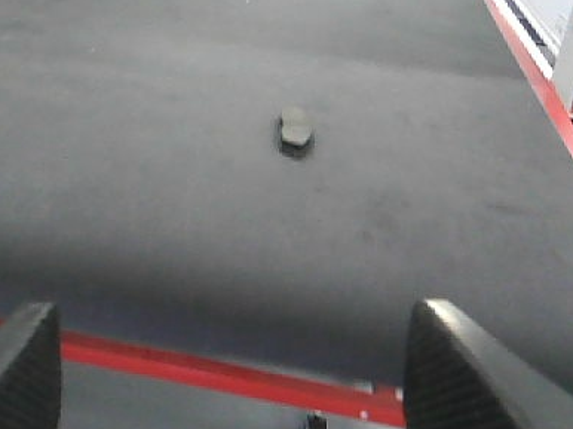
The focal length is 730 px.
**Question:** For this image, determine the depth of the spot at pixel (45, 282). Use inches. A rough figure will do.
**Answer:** 23 inches

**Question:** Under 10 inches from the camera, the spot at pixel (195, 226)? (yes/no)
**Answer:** no

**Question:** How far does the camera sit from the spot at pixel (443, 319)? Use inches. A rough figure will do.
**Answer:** 4 inches

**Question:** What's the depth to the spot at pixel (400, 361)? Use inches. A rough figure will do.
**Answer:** 23 inches

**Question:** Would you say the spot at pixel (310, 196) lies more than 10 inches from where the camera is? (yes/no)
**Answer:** yes

